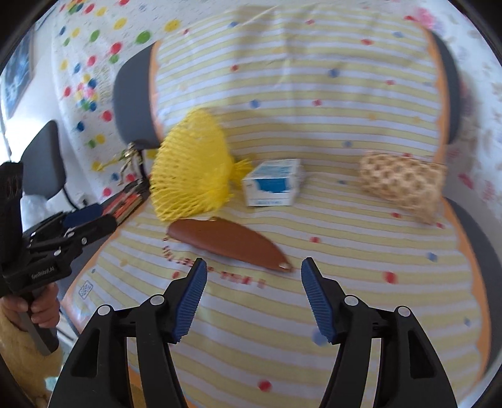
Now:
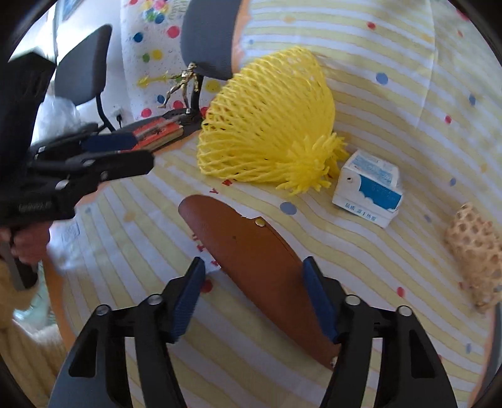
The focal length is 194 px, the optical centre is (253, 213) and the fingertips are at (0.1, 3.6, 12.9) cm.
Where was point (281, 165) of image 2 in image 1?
[201, 196]
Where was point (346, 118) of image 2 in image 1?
[244, 144]
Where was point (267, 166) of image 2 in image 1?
[196, 201]
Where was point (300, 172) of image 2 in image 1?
[211, 195]
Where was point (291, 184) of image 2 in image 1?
[210, 206]
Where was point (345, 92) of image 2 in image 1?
[235, 126]
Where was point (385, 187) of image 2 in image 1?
[278, 178]
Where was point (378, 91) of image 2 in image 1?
[256, 114]
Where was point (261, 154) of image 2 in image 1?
[190, 194]
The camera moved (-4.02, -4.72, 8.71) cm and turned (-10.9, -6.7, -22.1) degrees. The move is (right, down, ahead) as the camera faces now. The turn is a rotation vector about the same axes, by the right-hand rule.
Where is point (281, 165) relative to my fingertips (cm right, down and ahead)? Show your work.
Match in image 1: (201, 196)
Lens distortion: too large to triangulate
Estimated depth ≈ 16.8 cm
Right of the camera ≈ 2.5 cm
Down from the camera ≈ -4.3 cm
Offset = (right, down, depth) - fingertips = (2.5, -4.3, 16.8) - (0.1, 3.6, 12.9) = (2.4, -7.9, 3.9) cm
Between the fingers? no
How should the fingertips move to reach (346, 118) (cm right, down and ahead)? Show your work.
Match in image 1: (244, 144)
Lens distortion: too large to triangulate
Estimated depth ≈ 20.5 cm
Right of the camera ≈ 11.9 cm
Down from the camera ≈ -12.3 cm
Offset = (right, down, depth) - fingertips = (11.9, -12.3, 20.5) - (0.1, 3.6, 12.9) = (11.8, -15.9, 7.6) cm
Between the fingers? no
